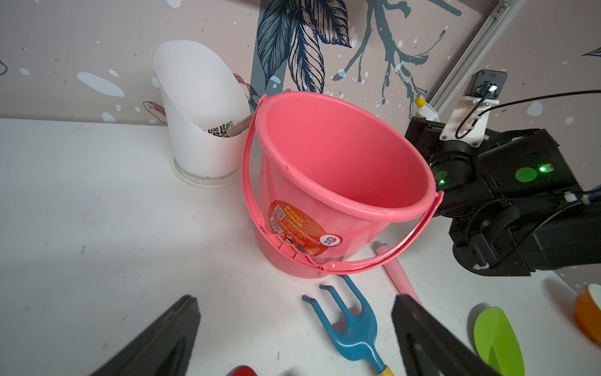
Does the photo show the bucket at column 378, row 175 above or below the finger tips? above
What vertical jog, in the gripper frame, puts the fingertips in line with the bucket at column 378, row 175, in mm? 45 down
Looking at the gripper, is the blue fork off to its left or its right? right
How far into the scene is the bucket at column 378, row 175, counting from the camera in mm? 316
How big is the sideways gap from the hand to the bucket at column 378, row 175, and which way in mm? 123 to the right
